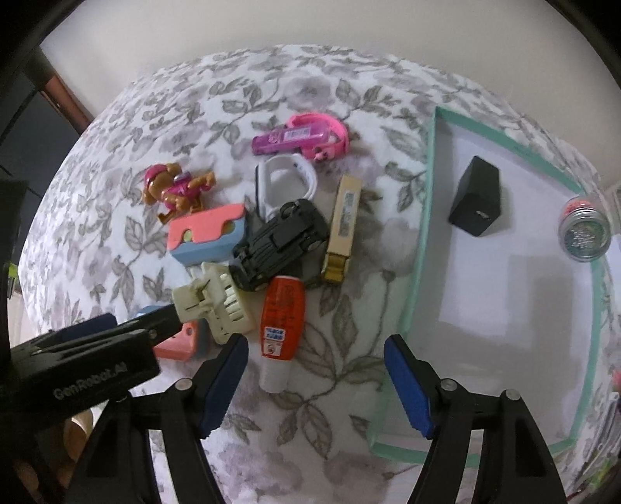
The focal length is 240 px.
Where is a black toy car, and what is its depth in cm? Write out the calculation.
Location: (280, 240)
Edge pixels: (232, 274), (320, 212)
Size in pixels = √((320 - 232)² + (274 - 212)²) = 108 px
Real size ≈ 7.3 cm
Distance = focal length × real size / size in pixels = 240 × 7.3 / 108 = 16.2 cm
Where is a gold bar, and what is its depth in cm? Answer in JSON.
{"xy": [342, 229], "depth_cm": 15.5}
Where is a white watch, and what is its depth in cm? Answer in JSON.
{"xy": [281, 182], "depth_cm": 19.3}
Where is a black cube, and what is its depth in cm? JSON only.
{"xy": [476, 202], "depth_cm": 13.1}
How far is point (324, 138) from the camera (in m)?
0.165
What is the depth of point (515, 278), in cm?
14.8
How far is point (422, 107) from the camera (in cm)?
20.5
